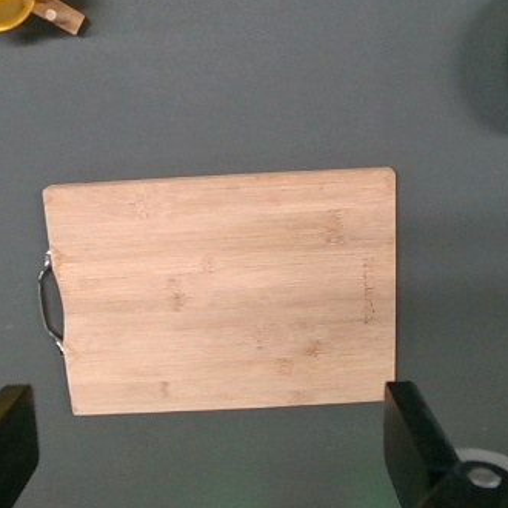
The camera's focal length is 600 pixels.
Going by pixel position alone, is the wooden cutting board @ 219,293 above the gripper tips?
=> Yes
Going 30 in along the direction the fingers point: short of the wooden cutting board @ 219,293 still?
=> No
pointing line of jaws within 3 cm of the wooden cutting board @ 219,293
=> No
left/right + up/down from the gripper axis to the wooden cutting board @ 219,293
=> 0.8 in left, 2.7 in down
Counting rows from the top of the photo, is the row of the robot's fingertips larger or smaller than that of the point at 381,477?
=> Smaller
